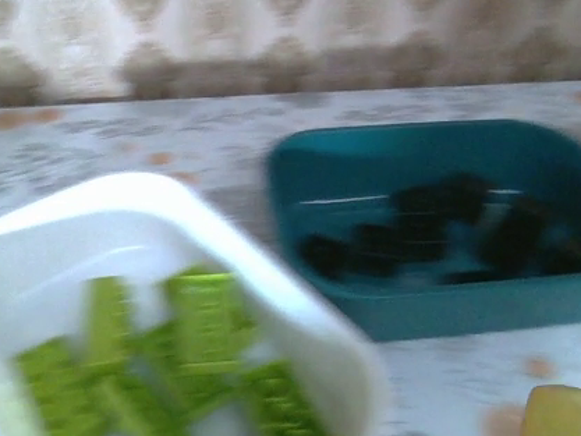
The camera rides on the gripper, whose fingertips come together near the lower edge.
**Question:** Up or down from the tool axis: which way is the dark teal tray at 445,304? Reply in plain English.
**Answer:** Move down.

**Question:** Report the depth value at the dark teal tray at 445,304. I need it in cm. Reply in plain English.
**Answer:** 29.7 centimeters.

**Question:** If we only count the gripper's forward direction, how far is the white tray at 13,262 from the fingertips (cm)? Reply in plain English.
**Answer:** Close to 22.9 centimeters.

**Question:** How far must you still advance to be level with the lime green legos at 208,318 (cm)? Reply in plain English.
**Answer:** Around 18.8 centimeters to go.

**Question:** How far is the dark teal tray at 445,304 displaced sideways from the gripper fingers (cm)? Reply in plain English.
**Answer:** Just about 11.0 centimeters to the right.

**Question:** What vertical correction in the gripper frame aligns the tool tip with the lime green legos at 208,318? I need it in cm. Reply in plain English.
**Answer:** It's 11.6 centimeters down.

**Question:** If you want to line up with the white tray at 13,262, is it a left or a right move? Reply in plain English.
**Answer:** Pretty sure it's left.

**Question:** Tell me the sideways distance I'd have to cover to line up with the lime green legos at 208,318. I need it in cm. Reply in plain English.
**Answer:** 2.1 centimeters to the left or so.

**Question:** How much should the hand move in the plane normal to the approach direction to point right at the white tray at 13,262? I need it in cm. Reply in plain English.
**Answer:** It's 14.7 centimeters to the left and 10.2 centimeters down in the gripper's frame.

